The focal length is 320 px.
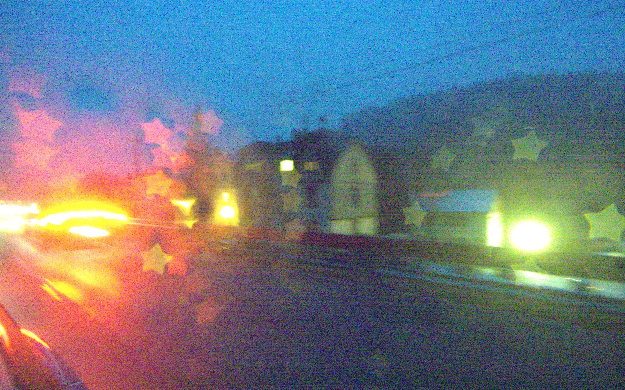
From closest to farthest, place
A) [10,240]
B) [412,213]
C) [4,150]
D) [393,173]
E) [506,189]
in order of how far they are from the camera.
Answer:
[4,150] < [10,240] < [393,173] < [412,213] < [506,189]

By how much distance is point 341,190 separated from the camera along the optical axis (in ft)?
95.2

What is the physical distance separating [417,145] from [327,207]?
13.9 meters

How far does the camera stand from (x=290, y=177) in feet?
99.6

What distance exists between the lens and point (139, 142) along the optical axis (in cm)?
2604

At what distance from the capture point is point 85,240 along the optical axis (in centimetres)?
766

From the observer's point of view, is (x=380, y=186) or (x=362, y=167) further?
(x=380, y=186)

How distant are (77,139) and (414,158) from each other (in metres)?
37.0

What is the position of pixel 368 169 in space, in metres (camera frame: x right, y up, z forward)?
(6.12, 2.35, 32.41)

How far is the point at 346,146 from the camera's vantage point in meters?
29.5

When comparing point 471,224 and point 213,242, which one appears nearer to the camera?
point 213,242

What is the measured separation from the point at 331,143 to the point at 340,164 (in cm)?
268

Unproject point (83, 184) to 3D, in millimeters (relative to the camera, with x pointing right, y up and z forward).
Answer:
(-44069, 1890, 63717)

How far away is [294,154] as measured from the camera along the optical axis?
108 ft

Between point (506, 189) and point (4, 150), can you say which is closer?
point (4, 150)

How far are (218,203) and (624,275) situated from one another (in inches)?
1808

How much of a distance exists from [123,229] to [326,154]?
2181cm

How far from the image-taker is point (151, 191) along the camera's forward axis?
2575 inches

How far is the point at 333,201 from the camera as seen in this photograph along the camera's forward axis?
28.2 meters

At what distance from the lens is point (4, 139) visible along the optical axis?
11.5ft

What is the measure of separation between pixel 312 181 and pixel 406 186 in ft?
37.7

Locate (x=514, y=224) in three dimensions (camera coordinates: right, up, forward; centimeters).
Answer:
(4354, -620, 6840)

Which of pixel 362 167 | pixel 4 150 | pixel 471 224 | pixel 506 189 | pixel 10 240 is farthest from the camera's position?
pixel 506 189
